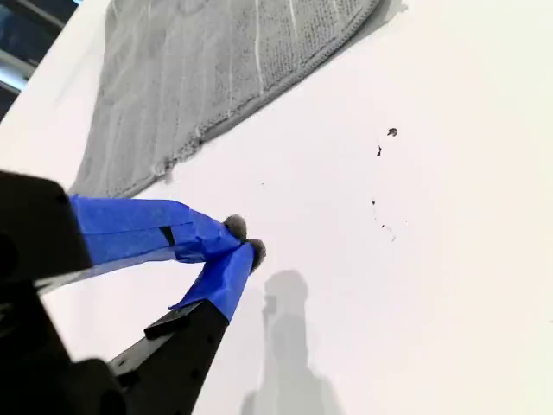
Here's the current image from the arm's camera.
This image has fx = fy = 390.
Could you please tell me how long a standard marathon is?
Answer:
About 42.2 kilometres
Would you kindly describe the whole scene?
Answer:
A gripper with blue tape on its fingers reaches over a white surface and casts a soft shadow on it. A grey striped cloth lies near the top, and a few small dark marks are scattered on the surface to the right.
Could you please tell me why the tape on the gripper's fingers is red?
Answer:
It isn't red; the tape is blue.
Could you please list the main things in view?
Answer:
A cloth, a gripper, dark specks, a white surface
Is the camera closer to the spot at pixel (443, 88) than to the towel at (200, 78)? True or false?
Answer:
True
